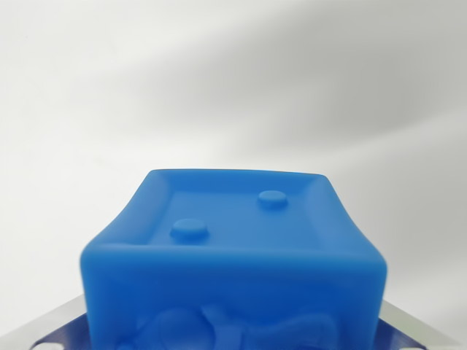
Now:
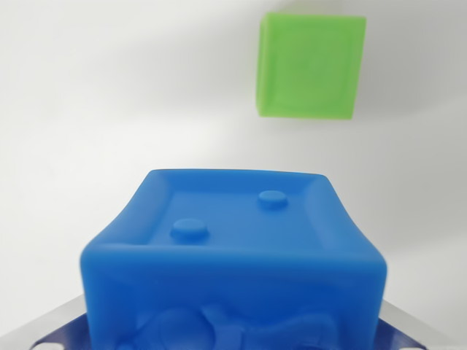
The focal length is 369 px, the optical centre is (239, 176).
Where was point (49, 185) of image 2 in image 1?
[109, 65]
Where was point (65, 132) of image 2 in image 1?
out of view
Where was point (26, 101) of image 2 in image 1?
out of view
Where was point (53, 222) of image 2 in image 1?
[113, 112]
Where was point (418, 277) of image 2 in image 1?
out of view
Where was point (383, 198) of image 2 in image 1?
out of view
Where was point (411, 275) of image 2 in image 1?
out of view
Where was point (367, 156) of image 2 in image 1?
out of view
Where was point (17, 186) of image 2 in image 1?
[71, 67]
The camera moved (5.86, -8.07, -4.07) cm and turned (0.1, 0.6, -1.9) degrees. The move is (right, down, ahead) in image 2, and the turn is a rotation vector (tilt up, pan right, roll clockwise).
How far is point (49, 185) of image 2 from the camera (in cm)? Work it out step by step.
Same point in image 1: (109, 65)
Lens distortion: small
With the camera's turn undone = (109, 65) rotated by (-0.1, -0.6, 1.9) degrees = (108, 61)
Shift in y = 61 − 185 = -124 px
Pixels from centre = 61 − 176 = -115 px
Depth = (focal length × move down − pixels from centre × move ahead) / shift = (369 × (-8.07) − (-115) × (-4.07)) / (-124) = (-2977.83 − 468.05) / (-124) = -3445.88 / (-124) = 27.8 cm
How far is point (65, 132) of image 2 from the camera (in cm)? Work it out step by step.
Same point in image 1: out of view, so can't triangulate
Depth by eye ≈ 26.6 cm
